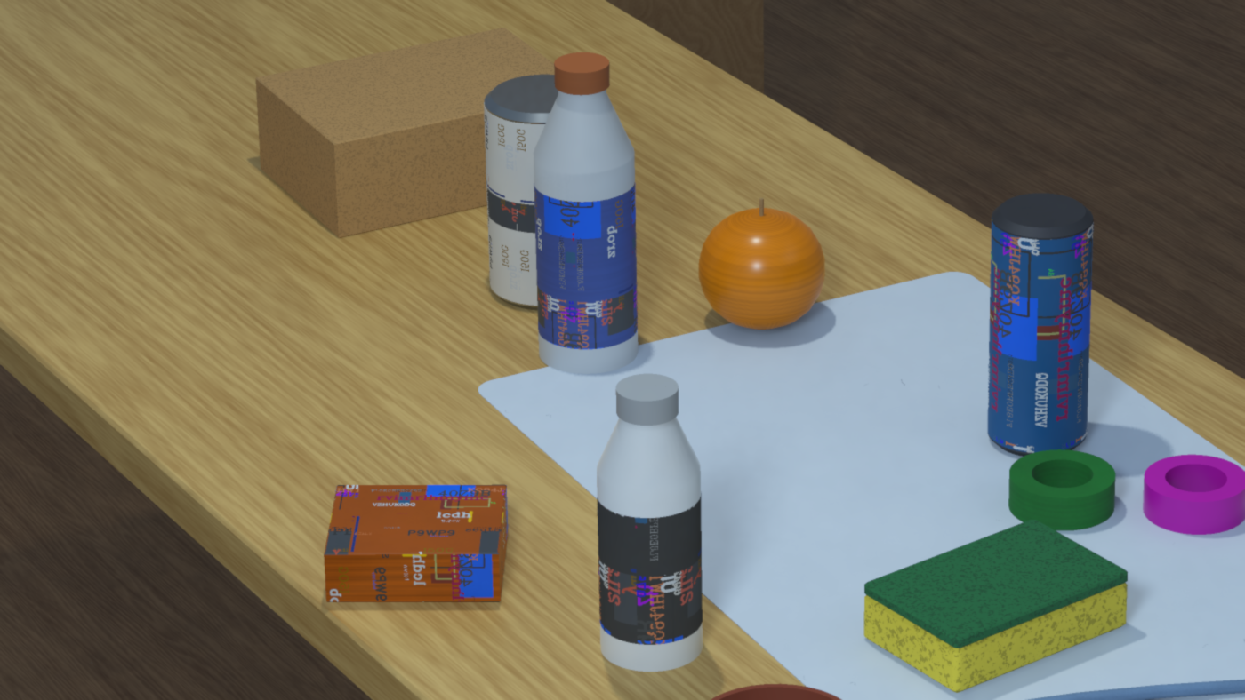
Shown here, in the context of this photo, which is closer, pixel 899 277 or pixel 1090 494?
pixel 1090 494

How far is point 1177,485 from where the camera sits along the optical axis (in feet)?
7.663

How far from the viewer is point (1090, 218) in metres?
2.342

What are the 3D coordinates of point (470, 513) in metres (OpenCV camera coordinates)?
(-0.077, 0.083, 2.278)

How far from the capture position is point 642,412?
2136 mm

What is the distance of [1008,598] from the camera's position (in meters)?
2.181

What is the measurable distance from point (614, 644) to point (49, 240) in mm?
618

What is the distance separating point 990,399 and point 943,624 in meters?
0.254

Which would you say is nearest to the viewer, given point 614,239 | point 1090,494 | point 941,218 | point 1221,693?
point 1221,693

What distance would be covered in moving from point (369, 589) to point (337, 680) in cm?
141.8

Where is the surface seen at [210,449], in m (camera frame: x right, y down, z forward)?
(-0.221, 0.054, 2.410)

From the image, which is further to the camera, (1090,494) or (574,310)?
(574,310)

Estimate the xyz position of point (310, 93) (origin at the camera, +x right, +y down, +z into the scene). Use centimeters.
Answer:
(-18.8, -15.4, 270.0)

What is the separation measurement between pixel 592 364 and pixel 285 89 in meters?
0.336

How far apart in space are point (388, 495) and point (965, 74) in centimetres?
258.4

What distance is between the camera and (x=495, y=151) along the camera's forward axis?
2529 mm

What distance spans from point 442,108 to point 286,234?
120 millimetres

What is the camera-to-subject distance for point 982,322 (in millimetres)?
2535

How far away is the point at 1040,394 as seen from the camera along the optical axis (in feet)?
7.751

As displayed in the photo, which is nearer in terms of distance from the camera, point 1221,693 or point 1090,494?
point 1221,693

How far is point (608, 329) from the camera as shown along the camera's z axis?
2476 millimetres

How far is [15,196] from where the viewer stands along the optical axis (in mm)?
2722

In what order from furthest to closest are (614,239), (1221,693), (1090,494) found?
(614,239) > (1090,494) > (1221,693)
